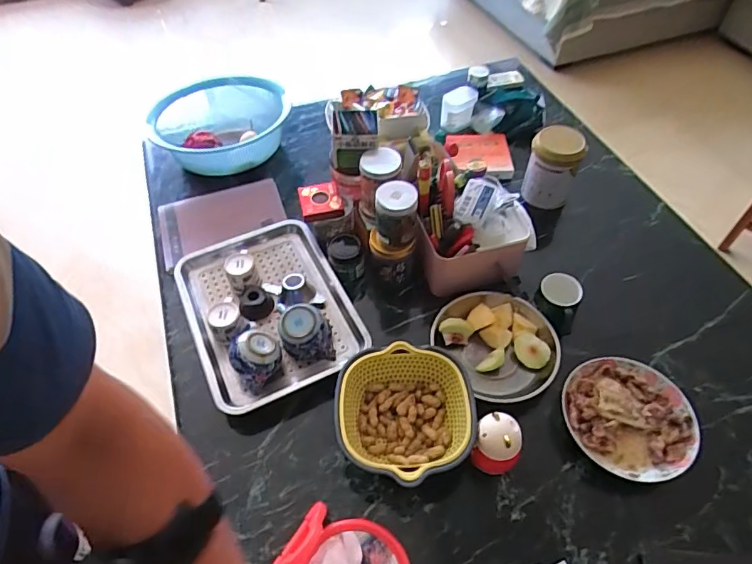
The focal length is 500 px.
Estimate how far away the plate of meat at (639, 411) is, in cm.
77.2
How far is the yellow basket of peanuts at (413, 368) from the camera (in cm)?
75.3
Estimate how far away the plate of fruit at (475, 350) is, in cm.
85.9
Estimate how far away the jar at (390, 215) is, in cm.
86.8
